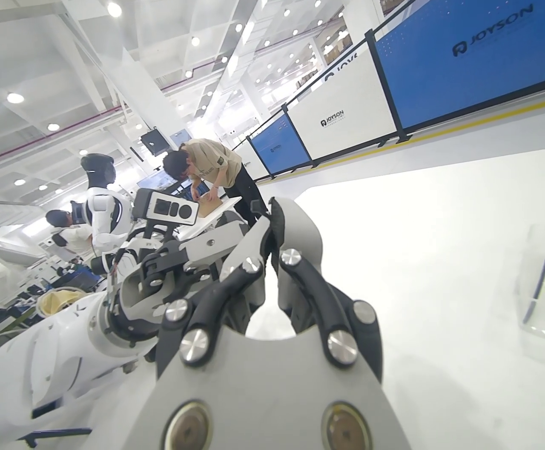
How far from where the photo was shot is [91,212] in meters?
1.208

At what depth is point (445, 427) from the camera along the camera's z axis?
14.5cm

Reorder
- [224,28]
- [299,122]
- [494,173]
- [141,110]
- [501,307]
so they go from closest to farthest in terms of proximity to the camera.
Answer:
[501,307] → [494,173] → [299,122] → [141,110] → [224,28]

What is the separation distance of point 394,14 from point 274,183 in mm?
2577

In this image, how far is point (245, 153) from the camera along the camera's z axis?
4.077 m

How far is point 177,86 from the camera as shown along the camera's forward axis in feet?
16.907

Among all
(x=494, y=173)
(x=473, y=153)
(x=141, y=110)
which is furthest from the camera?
(x=141, y=110)

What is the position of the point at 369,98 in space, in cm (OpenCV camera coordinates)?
(102.7, -129.3, 210.2)

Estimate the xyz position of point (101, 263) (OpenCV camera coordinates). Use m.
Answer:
(-1.253, 0.337, 1.352)

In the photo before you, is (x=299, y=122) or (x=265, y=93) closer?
(x=299, y=122)

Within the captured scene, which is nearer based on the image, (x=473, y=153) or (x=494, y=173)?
(x=494, y=173)

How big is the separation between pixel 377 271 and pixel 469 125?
2198 mm

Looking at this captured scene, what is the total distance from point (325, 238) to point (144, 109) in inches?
203.68

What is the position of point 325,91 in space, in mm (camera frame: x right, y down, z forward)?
(604, -1520, 2333)

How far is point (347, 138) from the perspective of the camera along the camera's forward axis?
2555mm

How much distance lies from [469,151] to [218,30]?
5.832 m

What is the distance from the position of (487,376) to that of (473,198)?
0.833 ft

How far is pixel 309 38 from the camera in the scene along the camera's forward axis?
5.484 metres

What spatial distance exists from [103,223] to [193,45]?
5.309 metres

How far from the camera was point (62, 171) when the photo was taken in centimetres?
477.6

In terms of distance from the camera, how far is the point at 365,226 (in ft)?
1.276

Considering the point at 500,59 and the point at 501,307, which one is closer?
the point at 501,307

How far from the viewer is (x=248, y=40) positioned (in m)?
4.771
